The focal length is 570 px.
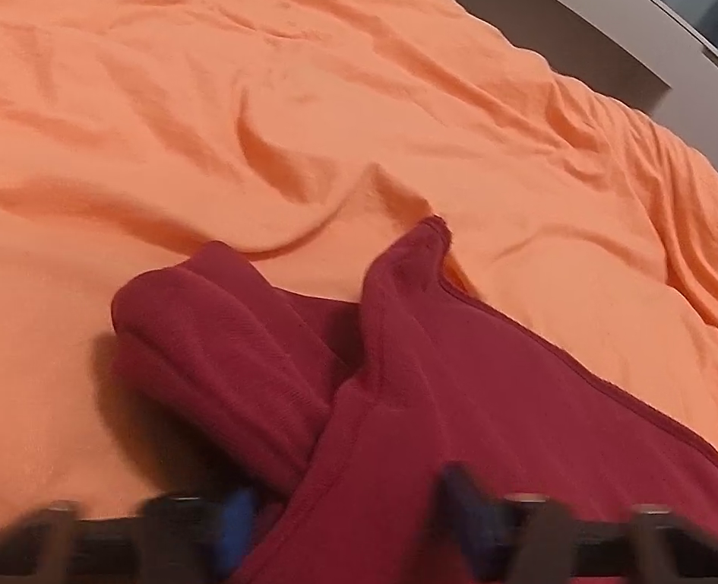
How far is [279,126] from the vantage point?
40.9cm

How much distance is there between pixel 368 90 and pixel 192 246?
0.401 m

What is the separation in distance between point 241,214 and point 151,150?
0.075 meters

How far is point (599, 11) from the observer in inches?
56.67

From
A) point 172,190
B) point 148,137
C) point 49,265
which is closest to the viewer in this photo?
point 49,265

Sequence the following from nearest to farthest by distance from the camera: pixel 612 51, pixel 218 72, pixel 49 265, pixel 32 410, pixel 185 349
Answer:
pixel 32 410
pixel 185 349
pixel 49 265
pixel 218 72
pixel 612 51

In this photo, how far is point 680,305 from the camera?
26.00 inches

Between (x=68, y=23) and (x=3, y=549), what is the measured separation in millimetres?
441

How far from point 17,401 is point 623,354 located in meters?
0.455

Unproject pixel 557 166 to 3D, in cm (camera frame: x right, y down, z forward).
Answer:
(28.0, -18.1, 76.3)

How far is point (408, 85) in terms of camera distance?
659 millimetres

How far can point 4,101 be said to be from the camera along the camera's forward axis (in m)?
0.269

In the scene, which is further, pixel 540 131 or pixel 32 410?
pixel 540 131

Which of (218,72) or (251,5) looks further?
(251,5)

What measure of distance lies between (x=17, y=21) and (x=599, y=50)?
1.707 metres

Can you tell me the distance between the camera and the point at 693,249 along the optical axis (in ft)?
2.462

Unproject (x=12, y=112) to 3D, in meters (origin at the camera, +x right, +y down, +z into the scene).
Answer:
(-0.196, -0.107, 0.270)

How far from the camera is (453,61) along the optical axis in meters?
0.801

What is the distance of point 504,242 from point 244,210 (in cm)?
23.8

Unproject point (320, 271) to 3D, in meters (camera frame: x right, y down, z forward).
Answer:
(-0.022, -0.012, 0.331)

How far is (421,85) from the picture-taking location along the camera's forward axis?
2.232 ft

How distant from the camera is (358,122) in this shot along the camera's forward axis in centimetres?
50.6

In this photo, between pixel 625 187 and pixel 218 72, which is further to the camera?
pixel 625 187
